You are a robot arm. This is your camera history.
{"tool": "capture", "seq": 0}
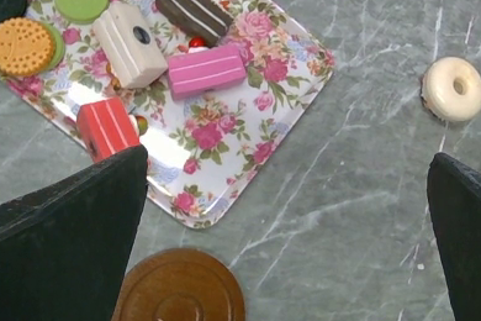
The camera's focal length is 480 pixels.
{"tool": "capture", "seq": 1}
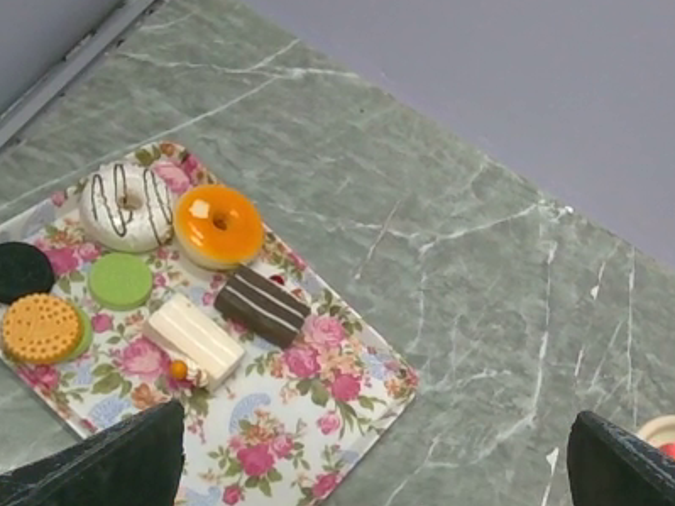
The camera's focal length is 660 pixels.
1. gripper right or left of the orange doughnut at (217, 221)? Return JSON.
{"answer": "right"}
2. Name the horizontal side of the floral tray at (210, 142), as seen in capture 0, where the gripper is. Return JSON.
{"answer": "right"}
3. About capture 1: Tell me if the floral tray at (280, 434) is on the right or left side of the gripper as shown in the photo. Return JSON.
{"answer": "left"}
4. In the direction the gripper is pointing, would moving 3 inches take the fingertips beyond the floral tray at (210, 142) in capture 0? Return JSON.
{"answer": false}
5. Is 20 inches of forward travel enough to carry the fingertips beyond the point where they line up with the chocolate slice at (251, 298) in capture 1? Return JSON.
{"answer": true}
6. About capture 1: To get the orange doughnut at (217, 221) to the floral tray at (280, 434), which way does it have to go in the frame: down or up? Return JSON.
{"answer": "down"}
